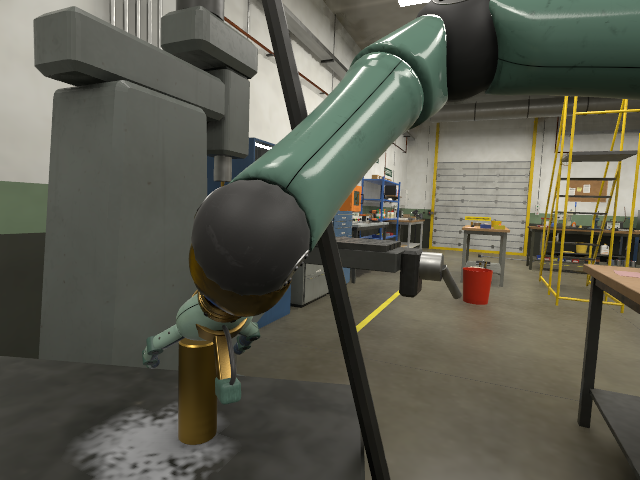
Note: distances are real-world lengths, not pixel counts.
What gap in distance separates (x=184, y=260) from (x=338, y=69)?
5393mm

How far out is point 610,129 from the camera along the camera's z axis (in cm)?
982.8

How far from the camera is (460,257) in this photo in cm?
978.3

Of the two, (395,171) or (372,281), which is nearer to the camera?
(372,281)

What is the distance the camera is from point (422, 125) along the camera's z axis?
11691mm

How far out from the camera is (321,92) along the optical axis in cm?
576.7

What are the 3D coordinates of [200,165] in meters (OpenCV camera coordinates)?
(-0.461, -0.288, 1.477)

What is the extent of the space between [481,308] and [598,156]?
2.421 metres

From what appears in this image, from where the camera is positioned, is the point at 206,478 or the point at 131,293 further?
the point at 131,293

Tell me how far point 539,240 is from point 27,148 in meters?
11.479

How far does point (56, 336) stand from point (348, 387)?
1.201 meters

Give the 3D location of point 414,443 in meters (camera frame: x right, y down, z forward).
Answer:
(0.463, 0.996, 1.873)

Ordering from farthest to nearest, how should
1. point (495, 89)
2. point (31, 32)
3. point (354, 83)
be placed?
point (31, 32) > point (495, 89) > point (354, 83)

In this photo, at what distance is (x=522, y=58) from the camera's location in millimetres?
278

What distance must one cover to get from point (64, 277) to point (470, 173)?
11.407m

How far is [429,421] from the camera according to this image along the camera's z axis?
6.807ft

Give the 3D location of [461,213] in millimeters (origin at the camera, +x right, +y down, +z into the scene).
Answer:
(4170, -781, 11279)

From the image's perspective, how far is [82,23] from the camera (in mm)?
1096

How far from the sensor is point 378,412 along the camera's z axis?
7.043ft

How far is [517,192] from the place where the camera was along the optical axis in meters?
10.709

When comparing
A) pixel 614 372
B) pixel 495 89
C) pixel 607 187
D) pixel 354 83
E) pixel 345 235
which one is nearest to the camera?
pixel 354 83

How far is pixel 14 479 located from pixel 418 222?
10400 mm

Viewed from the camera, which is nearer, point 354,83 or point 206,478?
point 354,83
